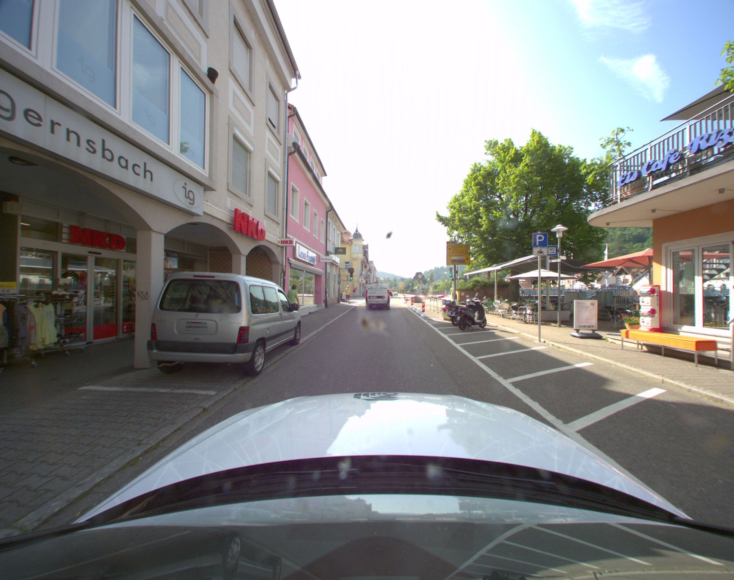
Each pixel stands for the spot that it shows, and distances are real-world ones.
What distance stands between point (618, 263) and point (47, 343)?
59.2 ft

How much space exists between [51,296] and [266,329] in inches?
196

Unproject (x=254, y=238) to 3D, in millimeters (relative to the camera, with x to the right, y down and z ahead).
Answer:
(-3932, -1629, 9153)

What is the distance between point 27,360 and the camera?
541 cm

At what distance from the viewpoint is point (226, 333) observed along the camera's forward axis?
4.46 meters

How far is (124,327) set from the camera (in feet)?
25.9

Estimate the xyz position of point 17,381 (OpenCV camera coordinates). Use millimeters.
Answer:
(-5682, 1464, 4398)

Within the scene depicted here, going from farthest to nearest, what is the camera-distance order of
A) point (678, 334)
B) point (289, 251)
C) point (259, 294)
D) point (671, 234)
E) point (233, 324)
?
point (289, 251)
point (671, 234)
point (678, 334)
point (259, 294)
point (233, 324)

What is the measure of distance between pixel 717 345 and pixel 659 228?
3.36 metres

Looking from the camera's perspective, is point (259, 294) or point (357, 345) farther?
point (357, 345)

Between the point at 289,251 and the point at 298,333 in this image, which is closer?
the point at 298,333

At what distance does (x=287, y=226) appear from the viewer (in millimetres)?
12247

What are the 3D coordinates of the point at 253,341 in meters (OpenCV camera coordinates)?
(-1.97, 0.87, 4.57)

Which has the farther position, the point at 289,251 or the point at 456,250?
the point at 456,250

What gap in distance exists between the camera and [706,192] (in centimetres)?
567

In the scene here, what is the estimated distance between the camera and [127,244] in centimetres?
779

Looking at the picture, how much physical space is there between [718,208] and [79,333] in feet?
47.6

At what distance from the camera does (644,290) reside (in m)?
7.33

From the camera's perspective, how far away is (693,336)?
554 centimetres

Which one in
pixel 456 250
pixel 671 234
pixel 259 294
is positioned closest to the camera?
pixel 259 294

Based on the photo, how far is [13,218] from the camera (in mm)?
5429

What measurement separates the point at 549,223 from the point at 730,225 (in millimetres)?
13015

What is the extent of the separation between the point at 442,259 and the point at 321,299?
518 inches
